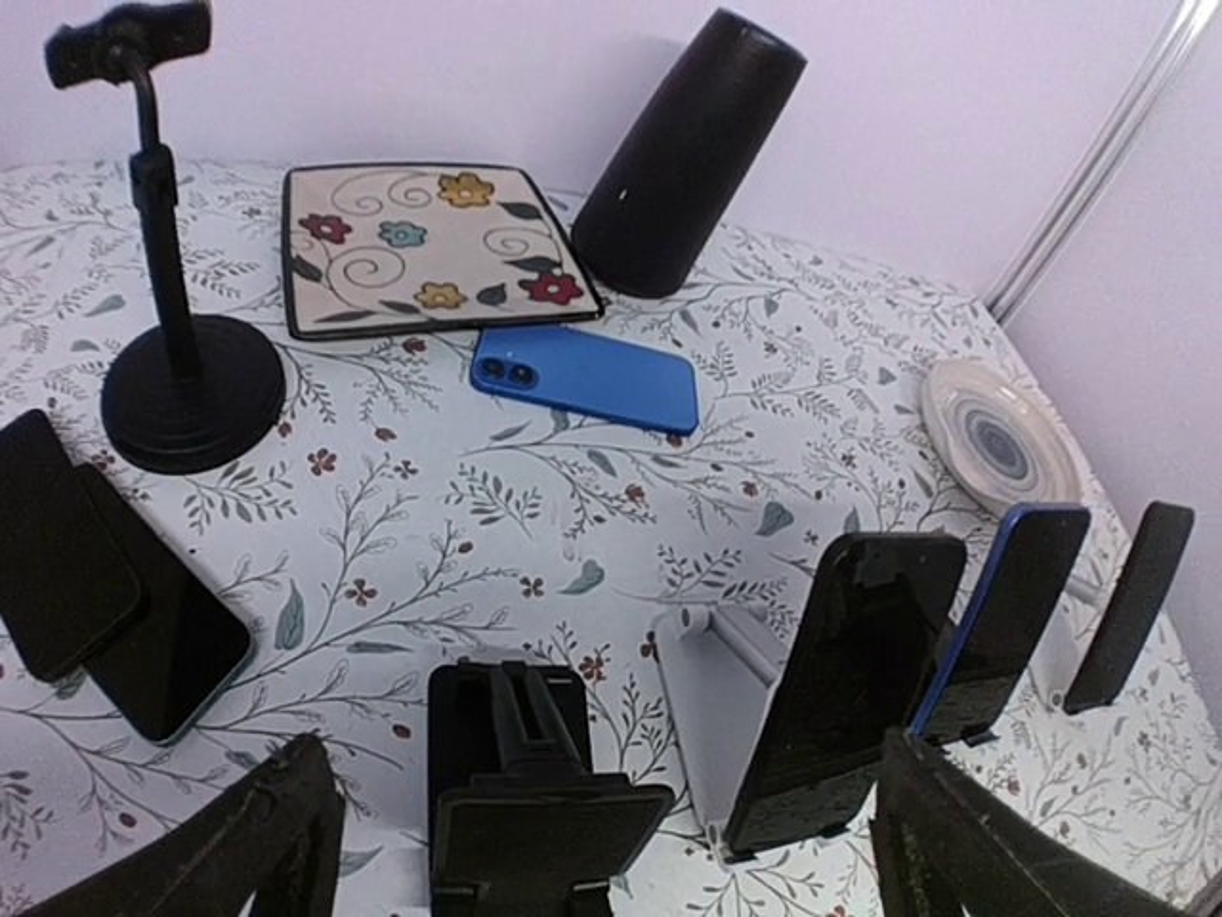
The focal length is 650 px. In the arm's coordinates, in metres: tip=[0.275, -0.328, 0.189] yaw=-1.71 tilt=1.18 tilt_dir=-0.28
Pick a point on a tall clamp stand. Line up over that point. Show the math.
Tall clamp stand: at (193, 392)
Going straight down, the gripper lands at: (500, 839)
Error right in the picture ≈ -0.178 m
Error up in the picture ≈ 0.199 m
Picture right, in the arm's axes = (cos(yaw), sin(yaw)) = (cos(-1.71), sin(-1.71)) = (-0.139, -0.990)
Picture up, in the arm's axes = (-sin(yaw), cos(yaw)) = (0.990, -0.139)
Move = error right × picture right + error up × picture up = -0.178 × (-0.139, -0.990) + 0.199 × (0.990, -0.139) = (0.222, 0.149) m
Target = tip + move = (0.275, -0.328) + (0.222, 0.149) = (0.497, -0.179) m
Distance to move = √(0.222² + 0.149²) = 0.267 m
Lined up to begin with (within 0.02 m)? 0.267 ≥ 0.02, so no
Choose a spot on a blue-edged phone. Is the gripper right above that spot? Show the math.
Blue-edged phone: at (541, 363)
Going straight down, the gripper lands at: (500, 839)
Error right in the picture ≈ 0.014 m
Error up in the picture ≈ 0.284 m
Picture right, in the arm's axes = (cos(yaw), sin(yaw)) = (cos(-1.71), sin(-1.71)) = (-0.139, -0.990)
Picture up, in the arm's axes = (-sin(yaw), cos(yaw)) = (0.990, -0.139)
Move = error right × picture right + error up × picture up = 0.014 × (-0.139, -0.990) + 0.284 × (0.990, -0.139) = (0.279, -0.053) m
Target = tip + move = (0.275, -0.328) + (0.279, -0.053) = (0.554, -0.381) m
Distance to move = √(0.279² + (-0.053)²) = 0.284 m
Lined up (within 0.02 m)? 0.284 ≥ 0.02, so no
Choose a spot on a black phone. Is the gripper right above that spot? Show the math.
Black phone: at (172, 663)
Going straight down, the gripper lands at: (500, 839)
Error right in the picture ≈ -0.135 m
Error up in the picture ≈ 0.057 m
Picture right, in the arm's axes = (cos(yaw), sin(yaw)) = (cos(-1.71), sin(-1.71)) = (-0.139, -0.990)
Picture up, in the arm's axes = (-sin(yaw), cos(yaw)) = (0.990, -0.139)
Move = error right × picture right + error up × picture up = -0.135 × (-0.139, -0.990) + 0.057 × (0.990, -0.139) = (0.075, 0.126) m
Target = tip + move = (0.275, -0.328) + (0.075, 0.126) = (0.350, -0.202) m
Distance to move = √(0.075² + 0.126²) = 0.147 m
Lined up (within 0.02 m)? 0.147 ≥ 0.02, so no
